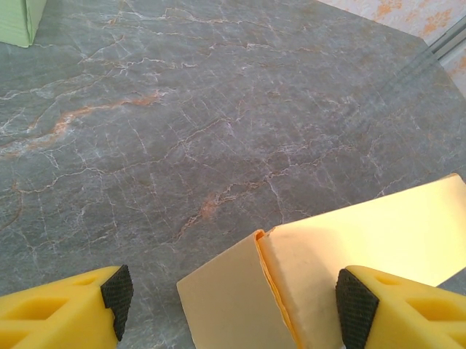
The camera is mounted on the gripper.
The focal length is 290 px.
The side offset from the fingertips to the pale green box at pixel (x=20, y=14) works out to 0.14 meters left.
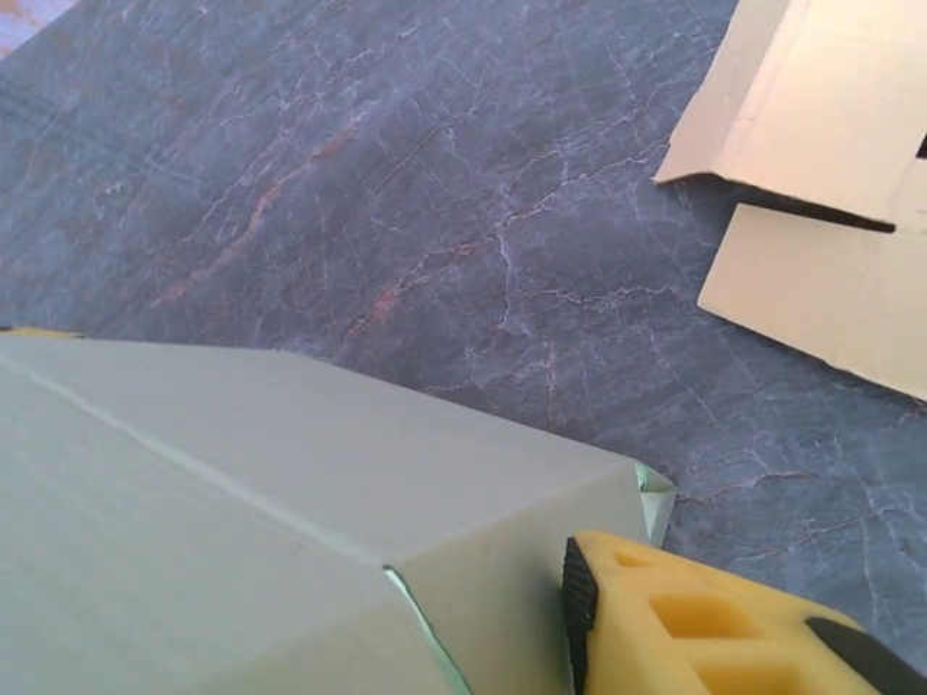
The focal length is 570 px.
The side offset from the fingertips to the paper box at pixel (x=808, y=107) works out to 0.09 meters right.
